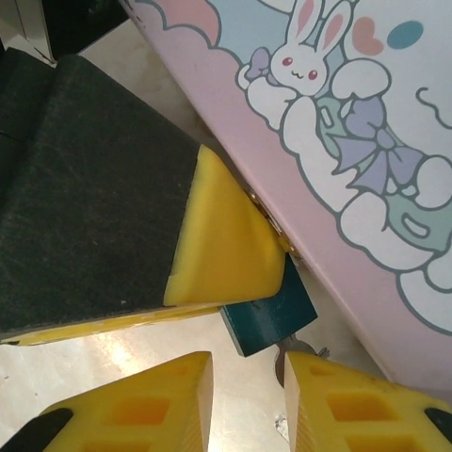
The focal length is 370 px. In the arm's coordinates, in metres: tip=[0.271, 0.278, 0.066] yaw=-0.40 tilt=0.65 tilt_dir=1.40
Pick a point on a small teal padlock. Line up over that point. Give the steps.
Small teal padlock: pixel (270, 314)
Spot straight below the gripper: (272, 342)
Offset right in the picture ≈ 0.004 m
Offset up in the picture ≈ 0.013 m
Picture right, in the arm's axes = (cos(yaw), sin(yaw)) = (cos(-0.40), sin(-0.40)) = (0.921, -0.389)
Picture up, in the arm's axes = (-sin(yaw), cos(yaw)) = (0.389, 0.921)
Move = offset right * picture right + offset up * picture up = 0.004 * (0.921, -0.389) + 0.013 * (0.389, 0.921) = (0.009, 0.010) m
Target = tip + move = (0.271, 0.278) + (0.009, 0.010) = (0.280, 0.288) m
Length of the move = sqrt(0.009^2 + 0.010^2) = 0.013 m
Lined up before moving (within 0.02 m)? 0.013 < 0.02, so yes
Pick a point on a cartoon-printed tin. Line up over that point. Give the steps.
Cartoon-printed tin: pixel (397, 169)
Spot straight below the gripper: (272, 342)
Offset right in the picture ≈ 0.033 m
Offset up in the picture ≈ 0.042 m
Picture right, in the arm's axes = (cos(yaw), sin(yaw)) = (cos(-0.40), sin(-0.40)) = (0.921, -0.389)
Picture up, in the arm's axes = (-sin(yaw), cos(yaw)) = (0.389, 0.921)
Move = offset right * picture right + offset up * picture up = 0.033 * (0.921, -0.389) + 0.042 * (0.389, 0.921) = (0.047, 0.026) m
Target = tip + move = (0.271, 0.278) + (0.047, 0.026) = (0.318, 0.304) m
Length of the move = sqrt(0.047^2 + 0.026^2) = 0.054 m
Lined up before moving (within 0.02 m)? 0.054 >= 0.02, so no
